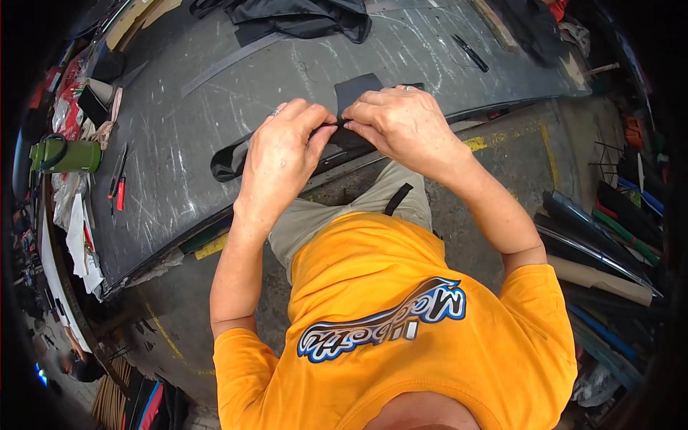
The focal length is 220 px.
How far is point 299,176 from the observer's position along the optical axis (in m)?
0.215

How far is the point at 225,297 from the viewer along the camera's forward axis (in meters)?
0.271

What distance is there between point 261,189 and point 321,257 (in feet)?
0.585

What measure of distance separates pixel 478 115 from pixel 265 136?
1224mm

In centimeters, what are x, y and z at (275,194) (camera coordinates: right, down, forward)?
(-6.8, -3.0, 20.9)

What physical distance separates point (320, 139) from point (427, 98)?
127 mm

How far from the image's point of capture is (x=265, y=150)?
191 millimetres

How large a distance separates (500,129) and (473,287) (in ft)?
4.778

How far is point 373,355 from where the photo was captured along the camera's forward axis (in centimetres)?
19.1

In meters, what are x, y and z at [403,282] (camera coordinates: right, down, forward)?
(0.081, 0.079, 0.291)

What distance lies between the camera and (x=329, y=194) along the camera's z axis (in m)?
1.221

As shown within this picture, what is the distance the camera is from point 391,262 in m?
0.307

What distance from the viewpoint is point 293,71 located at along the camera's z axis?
0.987ft

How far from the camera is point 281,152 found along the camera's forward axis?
0.630 ft

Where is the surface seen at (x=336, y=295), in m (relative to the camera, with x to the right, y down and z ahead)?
(-0.011, 0.100, 0.301)

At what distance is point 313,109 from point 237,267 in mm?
203

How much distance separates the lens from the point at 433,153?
20.6 centimetres
